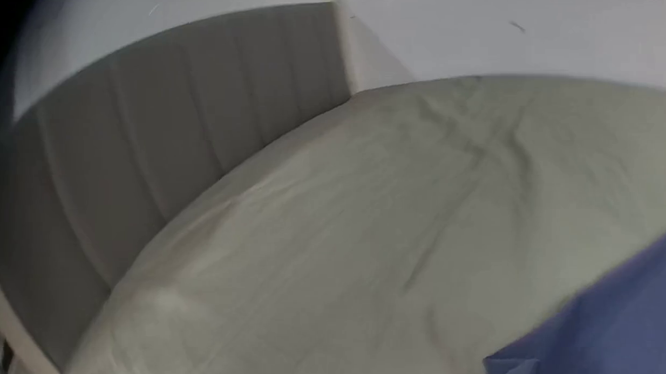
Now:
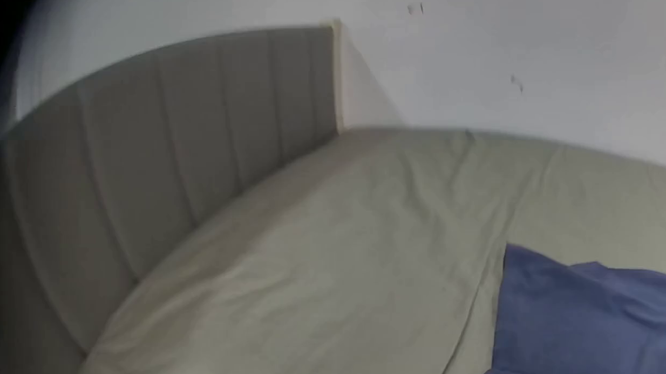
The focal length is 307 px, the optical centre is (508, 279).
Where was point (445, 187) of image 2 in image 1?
[458, 106]
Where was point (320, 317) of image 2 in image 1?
[342, 190]
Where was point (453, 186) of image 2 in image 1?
[465, 104]
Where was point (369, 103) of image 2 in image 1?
[377, 62]
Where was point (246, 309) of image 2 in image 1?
[271, 203]
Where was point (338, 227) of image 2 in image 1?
[359, 140]
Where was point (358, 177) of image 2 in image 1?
[375, 113]
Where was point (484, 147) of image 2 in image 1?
[494, 83]
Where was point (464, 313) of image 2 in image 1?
[482, 168]
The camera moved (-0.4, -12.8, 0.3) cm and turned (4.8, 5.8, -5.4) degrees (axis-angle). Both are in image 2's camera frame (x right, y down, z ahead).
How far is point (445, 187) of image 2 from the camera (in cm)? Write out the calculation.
In image 1: (458, 106)
Lens distortion: too large to triangulate
Depth ≈ 52.9 cm
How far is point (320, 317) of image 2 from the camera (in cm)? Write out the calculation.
In image 1: (342, 190)
Lens distortion: too large to triangulate
Depth ≈ 27.5 cm
